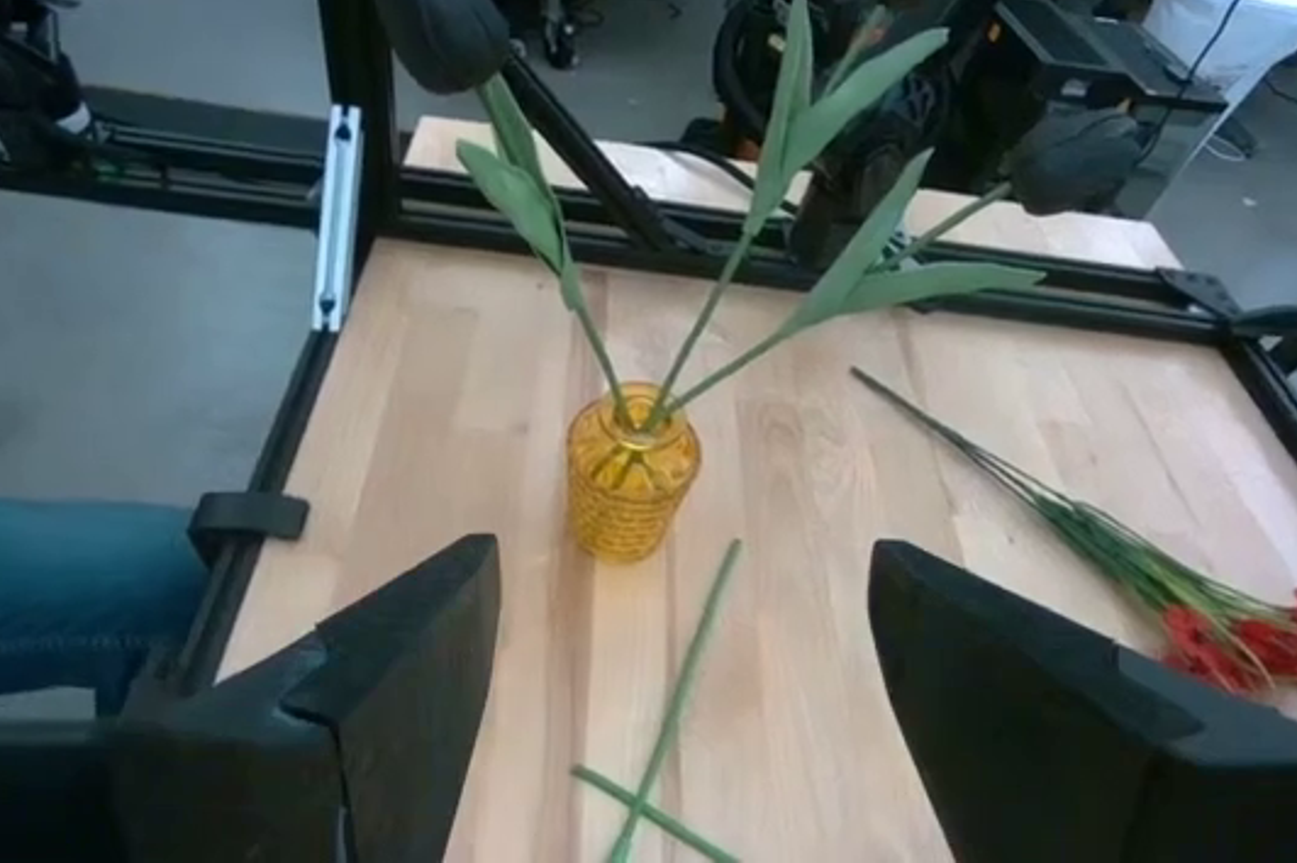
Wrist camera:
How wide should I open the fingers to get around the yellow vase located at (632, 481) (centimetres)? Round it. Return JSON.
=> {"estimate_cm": 7}
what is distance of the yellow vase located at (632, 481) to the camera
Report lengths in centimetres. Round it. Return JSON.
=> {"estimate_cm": 40}
